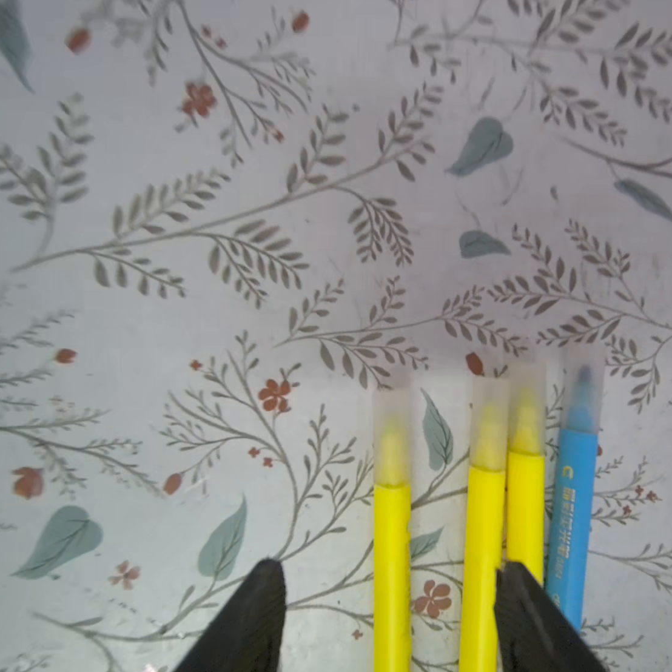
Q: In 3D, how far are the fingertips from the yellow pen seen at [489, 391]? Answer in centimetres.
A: Right now, the yellow pen seen at [489, 391] is 9.4 cm from the gripper tips.
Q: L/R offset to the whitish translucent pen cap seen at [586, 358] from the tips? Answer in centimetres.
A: Relative to the jaws, the side-to-side position of the whitish translucent pen cap seen at [586, 358] is 8.4 cm right.
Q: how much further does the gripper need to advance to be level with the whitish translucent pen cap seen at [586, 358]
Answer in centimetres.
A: Depth-wise, along the approach, the whitish translucent pen cap seen at [586, 358] lies in front of the fingers by 9.6 cm.
